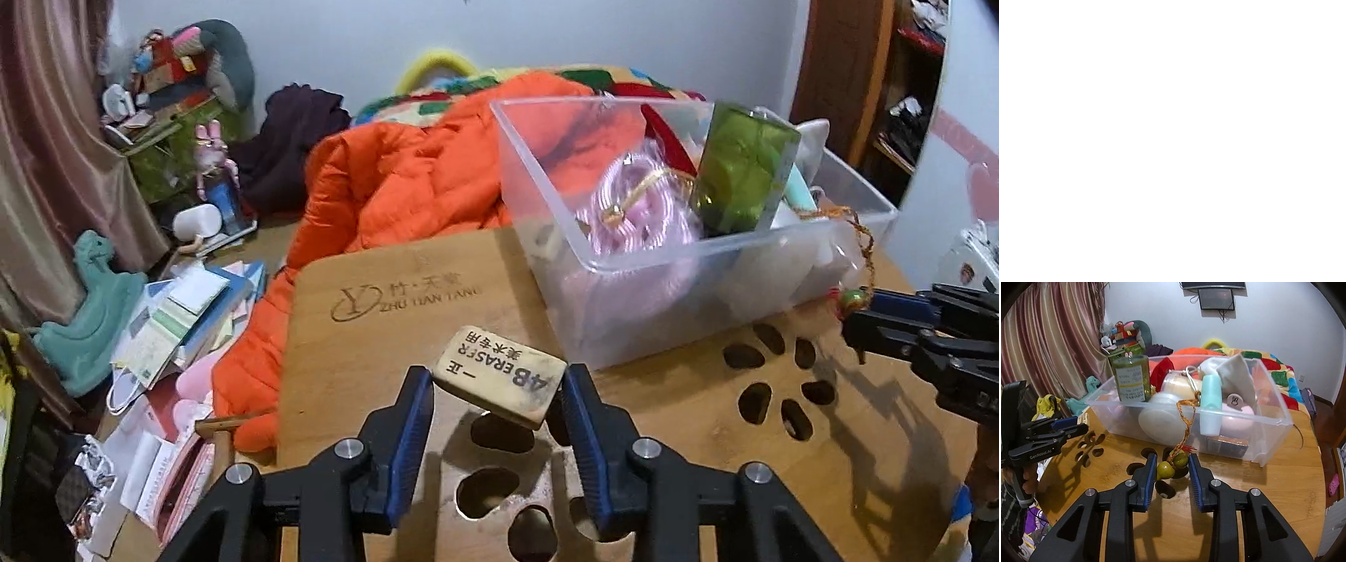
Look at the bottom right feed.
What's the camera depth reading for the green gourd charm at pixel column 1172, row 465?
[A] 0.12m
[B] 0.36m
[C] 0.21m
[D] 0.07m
A
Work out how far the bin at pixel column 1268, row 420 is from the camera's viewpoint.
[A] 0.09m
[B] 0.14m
A
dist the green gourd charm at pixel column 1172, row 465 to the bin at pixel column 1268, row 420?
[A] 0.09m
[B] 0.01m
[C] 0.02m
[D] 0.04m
A
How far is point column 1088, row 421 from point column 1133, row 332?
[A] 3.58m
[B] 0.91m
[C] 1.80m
C
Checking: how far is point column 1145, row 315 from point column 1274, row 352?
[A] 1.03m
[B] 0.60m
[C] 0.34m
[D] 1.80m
D
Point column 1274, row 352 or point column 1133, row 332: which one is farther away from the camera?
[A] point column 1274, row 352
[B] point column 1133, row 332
B
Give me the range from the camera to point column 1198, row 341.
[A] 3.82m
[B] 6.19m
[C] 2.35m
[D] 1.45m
D
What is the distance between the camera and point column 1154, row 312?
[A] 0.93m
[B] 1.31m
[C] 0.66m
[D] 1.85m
B
